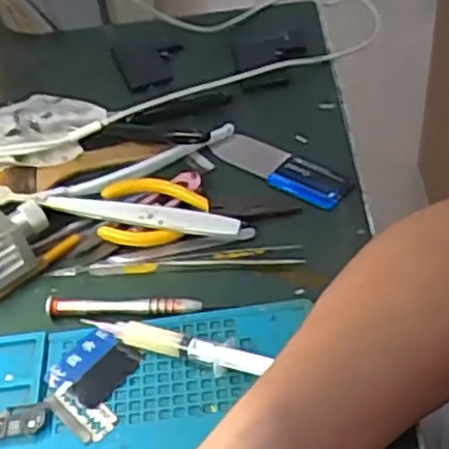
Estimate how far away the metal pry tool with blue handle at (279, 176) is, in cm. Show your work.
Opposite edges: (216, 143), (341, 200)
Real size across the view ≈ 9.7 cm
Size in pixels = √((341 − 216)² + (200 − 143)²) = 137 px
Focal length ≈ 700 px
Depth = focal length × real size ÷ size in pixels = 700 × 9.7 ÷ 137 = 49.6 cm
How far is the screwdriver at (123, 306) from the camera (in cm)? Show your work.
Opposite edges: (45, 307), (203, 307)
Real size across the view ≈ 9.5 cm
Size in pixels = 203 − 45 = 158 px
Depth = focal length × real size ÷ size in pixels = 700 × 9.5 ÷ 158 = 42.1 cm
